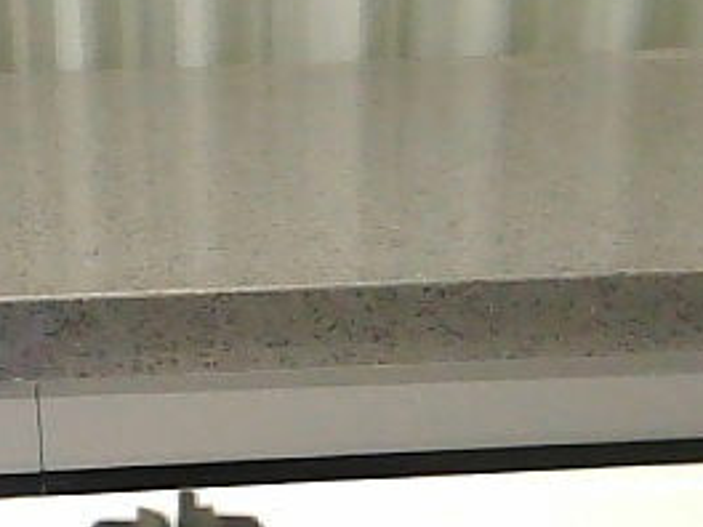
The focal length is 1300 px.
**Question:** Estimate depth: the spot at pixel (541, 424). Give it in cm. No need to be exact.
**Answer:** The camera is 61 cm from the spot at pixel (541, 424).

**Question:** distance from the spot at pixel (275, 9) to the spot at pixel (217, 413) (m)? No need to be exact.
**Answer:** Roughly 0.59 m.

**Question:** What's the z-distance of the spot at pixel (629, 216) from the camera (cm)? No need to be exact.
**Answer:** Close to 67 cm.

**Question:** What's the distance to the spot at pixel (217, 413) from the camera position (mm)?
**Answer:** The camera is 586 mm from the spot at pixel (217, 413).

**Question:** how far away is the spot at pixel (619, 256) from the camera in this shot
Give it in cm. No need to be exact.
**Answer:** Estimated at 61 cm.

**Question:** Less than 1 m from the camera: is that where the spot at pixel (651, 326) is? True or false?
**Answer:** True

